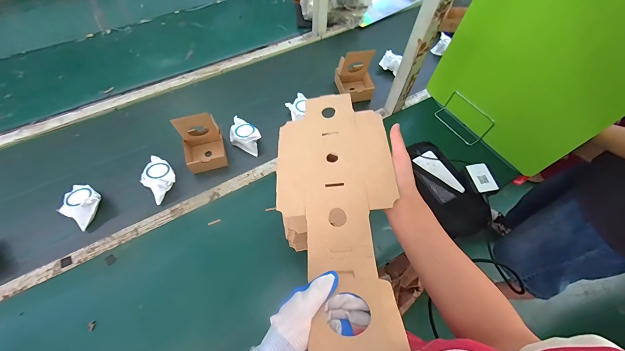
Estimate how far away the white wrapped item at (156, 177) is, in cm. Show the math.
Edge pixels: (151, 155), (160, 205)
Real span ≈ 13.0 cm
Span in the image = √((160 − 151)² + (205 − 155)²) = 51 px
Focal length ≈ 270 px
Depth = focal length × real span / span in the image = 270 × 13.0 / 51 = 68.8 cm
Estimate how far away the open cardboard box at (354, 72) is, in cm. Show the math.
Edge pixels: (354, 51), (354, 102)
Real span ≈ 16.0 cm
Span in the image = 102 − 51 = 51 px
Depth = focal length × real span / span in the image = 270 × 16.0 / 51 = 84.7 cm
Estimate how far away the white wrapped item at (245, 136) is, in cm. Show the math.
Edge pixels: (234, 115), (257, 157)
Real span ≈ 13.5 cm
Span in the image = √((257 − 234)² + (157 − 115)²) = 48 px
Depth = focal length × real span / span in the image = 270 × 13.5 / 48 = 75.9 cm
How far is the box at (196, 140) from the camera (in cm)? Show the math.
Edge pixels: (190, 115), (210, 170)
Real span ≈ 15.4 cm
Span in the image = √((210 − 190)² + (170 − 115)²) = 59 px
Depth = focal length × real span / span in the image = 270 × 15.4 / 59 = 70.5 cm
